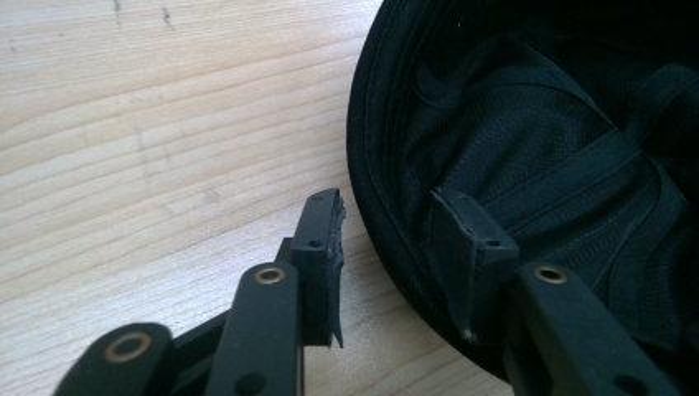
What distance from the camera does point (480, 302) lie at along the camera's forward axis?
0.242 feet

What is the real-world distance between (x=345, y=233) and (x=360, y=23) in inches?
4.46

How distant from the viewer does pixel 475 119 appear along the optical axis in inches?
5.15

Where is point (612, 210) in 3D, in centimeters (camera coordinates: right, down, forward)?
(9.0, 0.4, 12.1)

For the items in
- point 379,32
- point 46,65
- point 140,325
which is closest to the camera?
point 140,325

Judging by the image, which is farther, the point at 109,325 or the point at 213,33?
the point at 213,33

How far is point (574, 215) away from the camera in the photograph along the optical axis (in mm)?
117

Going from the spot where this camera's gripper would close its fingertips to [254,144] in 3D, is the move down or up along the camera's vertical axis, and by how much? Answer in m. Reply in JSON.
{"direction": "up", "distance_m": 0.028}

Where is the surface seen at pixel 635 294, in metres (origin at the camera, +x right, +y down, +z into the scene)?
(0.088, 0.030, 0.108)

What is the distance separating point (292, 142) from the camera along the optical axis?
14.6cm

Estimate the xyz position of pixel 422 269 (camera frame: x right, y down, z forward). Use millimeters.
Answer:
(18, 18, 87)

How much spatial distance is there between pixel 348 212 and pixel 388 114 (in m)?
0.05

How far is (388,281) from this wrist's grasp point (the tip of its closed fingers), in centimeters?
2.7

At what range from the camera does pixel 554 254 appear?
11.0 centimetres

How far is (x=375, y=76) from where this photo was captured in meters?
0.10

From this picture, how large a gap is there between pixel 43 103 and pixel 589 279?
0.21 m

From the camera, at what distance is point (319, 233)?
0.253ft

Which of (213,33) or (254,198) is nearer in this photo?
(254,198)

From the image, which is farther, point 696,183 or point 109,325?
point 696,183

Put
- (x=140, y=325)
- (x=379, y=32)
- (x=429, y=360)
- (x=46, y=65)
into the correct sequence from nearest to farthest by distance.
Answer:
1. (x=140, y=325)
2. (x=379, y=32)
3. (x=429, y=360)
4. (x=46, y=65)

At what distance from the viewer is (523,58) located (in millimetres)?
161

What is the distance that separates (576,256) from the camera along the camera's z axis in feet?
0.36

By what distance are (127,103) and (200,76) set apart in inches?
1.23

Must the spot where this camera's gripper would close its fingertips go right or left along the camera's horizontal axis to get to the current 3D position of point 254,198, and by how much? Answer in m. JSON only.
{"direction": "left", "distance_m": 0.046}

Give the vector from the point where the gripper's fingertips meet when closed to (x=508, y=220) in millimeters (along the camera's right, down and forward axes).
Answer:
(40, 1, 1)

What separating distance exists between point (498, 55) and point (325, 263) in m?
0.14

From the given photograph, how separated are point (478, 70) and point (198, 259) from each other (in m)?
0.14
